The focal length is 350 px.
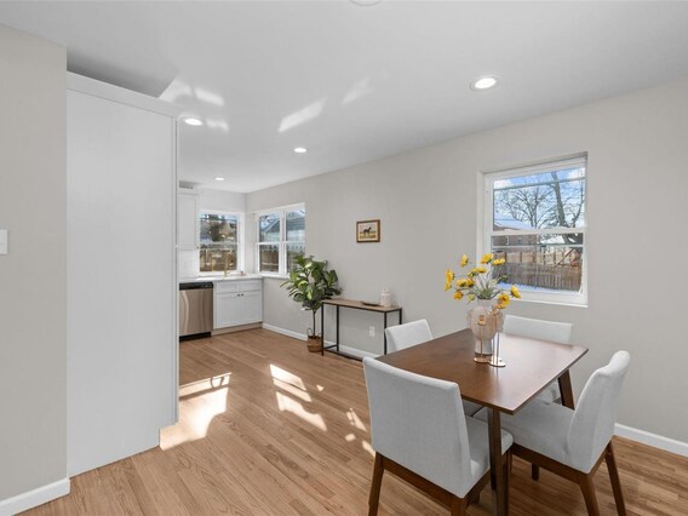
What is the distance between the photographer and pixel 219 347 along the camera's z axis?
4859 millimetres

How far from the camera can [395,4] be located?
1.56m

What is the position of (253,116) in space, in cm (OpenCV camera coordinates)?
(-74, -116, 287)

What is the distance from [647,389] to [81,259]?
146 inches

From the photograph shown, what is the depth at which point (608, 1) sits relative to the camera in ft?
5.07

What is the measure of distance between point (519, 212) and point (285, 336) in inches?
150

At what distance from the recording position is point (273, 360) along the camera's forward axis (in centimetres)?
423

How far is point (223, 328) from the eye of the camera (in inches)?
220

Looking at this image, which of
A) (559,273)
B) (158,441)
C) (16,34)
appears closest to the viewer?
(16,34)

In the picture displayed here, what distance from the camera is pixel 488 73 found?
214 centimetres

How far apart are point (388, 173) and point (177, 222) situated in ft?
7.94

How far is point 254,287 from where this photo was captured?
596 cm

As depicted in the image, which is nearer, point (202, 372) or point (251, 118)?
point (251, 118)

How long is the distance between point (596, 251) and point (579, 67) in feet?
4.19

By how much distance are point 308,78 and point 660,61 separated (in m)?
2.08

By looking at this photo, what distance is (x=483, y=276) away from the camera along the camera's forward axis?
326cm

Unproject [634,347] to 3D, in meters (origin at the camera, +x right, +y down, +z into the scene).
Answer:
(2.02, 0.62, 2.40)

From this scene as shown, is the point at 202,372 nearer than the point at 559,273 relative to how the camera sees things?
No

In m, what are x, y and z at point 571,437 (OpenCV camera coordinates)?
(0.96, 0.76, 1.46)

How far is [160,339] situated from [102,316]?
381 millimetres

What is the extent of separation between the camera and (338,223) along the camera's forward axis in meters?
4.69

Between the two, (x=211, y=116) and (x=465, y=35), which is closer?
(x=465, y=35)

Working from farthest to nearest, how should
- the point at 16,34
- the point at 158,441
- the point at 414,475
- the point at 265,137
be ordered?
1. the point at 265,137
2. the point at 158,441
3. the point at 16,34
4. the point at 414,475
